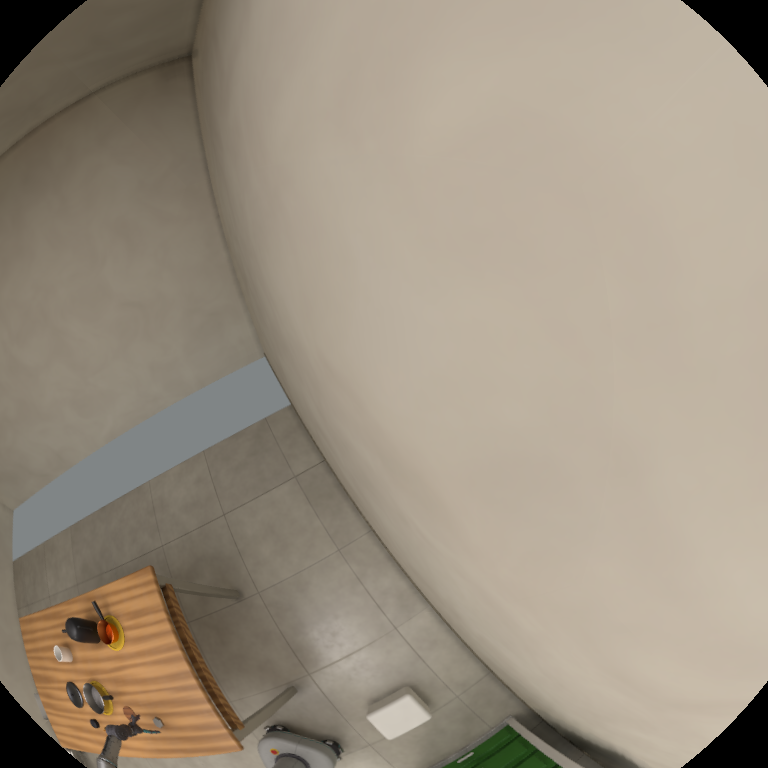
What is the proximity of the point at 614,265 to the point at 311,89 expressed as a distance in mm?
355

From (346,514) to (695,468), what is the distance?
73.34 inches

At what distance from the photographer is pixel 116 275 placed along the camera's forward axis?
1349 mm

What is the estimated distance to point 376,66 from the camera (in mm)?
133

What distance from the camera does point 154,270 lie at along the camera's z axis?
154.1cm

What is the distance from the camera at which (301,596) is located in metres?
1.367

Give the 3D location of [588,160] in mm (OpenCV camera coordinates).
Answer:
(95, -104, 84)

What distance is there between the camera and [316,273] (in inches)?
17.90

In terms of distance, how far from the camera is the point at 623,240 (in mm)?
92

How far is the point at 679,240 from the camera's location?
0.067m

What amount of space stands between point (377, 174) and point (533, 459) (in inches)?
11.07

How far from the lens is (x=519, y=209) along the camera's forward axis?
0.133 metres

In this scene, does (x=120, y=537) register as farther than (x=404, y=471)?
Yes

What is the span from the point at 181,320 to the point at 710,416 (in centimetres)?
262.1

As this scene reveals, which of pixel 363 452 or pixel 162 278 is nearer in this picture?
pixel 363 452

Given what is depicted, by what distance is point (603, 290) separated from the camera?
0.115 m

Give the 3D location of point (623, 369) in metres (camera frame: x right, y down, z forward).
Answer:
(0.130, -0.008, 0.122)

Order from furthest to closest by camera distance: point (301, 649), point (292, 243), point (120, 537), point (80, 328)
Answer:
point (120, 537), point (80, 328), point (301, 649), point (292, 243)

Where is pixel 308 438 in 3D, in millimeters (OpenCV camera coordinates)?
(-561, 405, 2102)

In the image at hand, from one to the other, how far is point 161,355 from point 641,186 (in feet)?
9.024

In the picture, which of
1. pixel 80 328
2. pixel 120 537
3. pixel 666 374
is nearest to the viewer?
pixel 666 374

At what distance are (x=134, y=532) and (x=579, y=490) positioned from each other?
2686mm

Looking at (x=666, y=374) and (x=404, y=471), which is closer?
(x=666, y=374)
